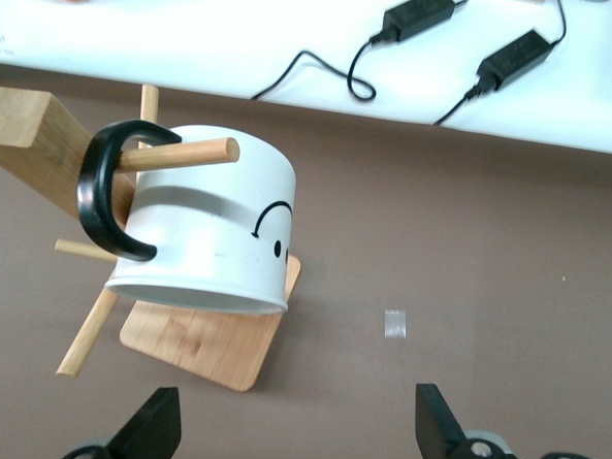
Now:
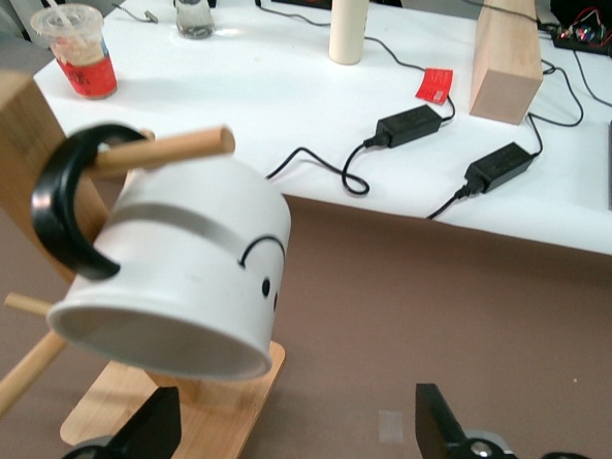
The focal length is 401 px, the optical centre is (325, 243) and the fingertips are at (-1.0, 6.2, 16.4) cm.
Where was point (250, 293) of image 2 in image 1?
[264, 258]
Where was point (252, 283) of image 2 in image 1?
[265, 249]
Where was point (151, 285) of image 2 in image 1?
[184, 264]
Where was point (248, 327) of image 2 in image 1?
[265, 286]
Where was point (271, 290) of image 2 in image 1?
[282, 249]
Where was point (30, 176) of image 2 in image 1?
[69, 181]
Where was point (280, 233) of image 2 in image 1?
[286, 196]
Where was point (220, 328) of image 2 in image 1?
[242, 293]
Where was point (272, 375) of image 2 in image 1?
[290, 287]
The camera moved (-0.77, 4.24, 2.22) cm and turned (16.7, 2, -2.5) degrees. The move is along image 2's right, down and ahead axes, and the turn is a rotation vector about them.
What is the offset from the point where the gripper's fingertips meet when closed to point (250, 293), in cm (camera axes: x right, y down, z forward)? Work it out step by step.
In image 1: (264, 258)
Lens distortion: small
Without the rotation = (264, 258) rotated by (-16.7, -2, 2.5) degrees = (242, 377)
Parallax in y = 377 − 293 = 84 px
Pixels from centre = 377 − 243 = 134 px
Depth = (focal length × move down − pixels from centre × move ahead) ÷ parallax = (401 × 4.24 − 134 × 2.22) ÷ 84 = (1700.24 − 297.48) ÷ 84 = 1402.76 ÷ 84 = 16.7 cm
Right of the camera = (x − centre x) × depth ÷ focal length = (250 − 325) × 16.7 ÷ 401 = -3.1 cm
Down from the camera = (y − centre y) × depth ÷ focal length = (293 − 243) × 16.7 ÷ 401 = 2.1 cm
Offset = (right, down, depth) − fingertips = (-3.1, 2.1, 16.7) − (-1.0, 6.2, 16.4) = (-2.1, -4.1, 0.3) cm
If I closed now, would that point be between the fingertips? no
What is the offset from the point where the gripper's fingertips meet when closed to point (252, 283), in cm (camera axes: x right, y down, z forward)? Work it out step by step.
In image 1: (265, 249)
Lens distortion: small
Without the rotation = (265, 249) rotated by (-16.7, -2, 2.5) degrees = (244, 367)
Parallax in y = 367 − 283 = 84 px
Pixels from centre = 367 − 243 = 124 px
Depth = (focal length × move down − pixels from centre × move ahead) ÷ parallax = (401 × 4.24 − 124 × 2.22) ÷ 84 = (1700.24 − 275.28) ÷ 84 = 1424.96 ÷ 84 = 17.0 cm
Right of the camera = (x − centre x) × depth ÷ focal length = (252 − 325) × 17.0 ÷ 401 = -3.1 cm
Down from the camera = (y − centre y) × depth ÷ focal length = (283 − 243) × 17.0 ÷ 401 = 1.7 cm
Offset = (right, down, depth) − fingertips = (-3.1, 1.7, 17.0) − (-1.0, 6.2, 16.4) = (-2.1, -4.5, 0.6) cm
If I closed now, would that point be between the fingertips? no
